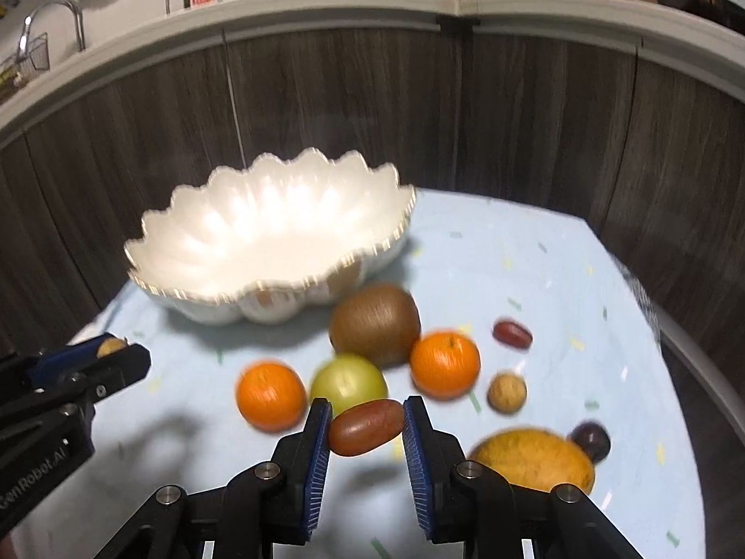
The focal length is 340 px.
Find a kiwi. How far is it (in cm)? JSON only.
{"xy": [374, 324], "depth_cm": 21.3}
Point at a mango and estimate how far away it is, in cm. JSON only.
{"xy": [532, 460], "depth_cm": 14.6}
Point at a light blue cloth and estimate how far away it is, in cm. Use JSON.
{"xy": [551, 282], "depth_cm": 29.5}
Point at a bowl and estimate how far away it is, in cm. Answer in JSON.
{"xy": [274, 238], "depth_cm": 36.7}
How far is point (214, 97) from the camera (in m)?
0.418
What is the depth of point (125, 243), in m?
0.509
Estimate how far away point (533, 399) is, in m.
0.207
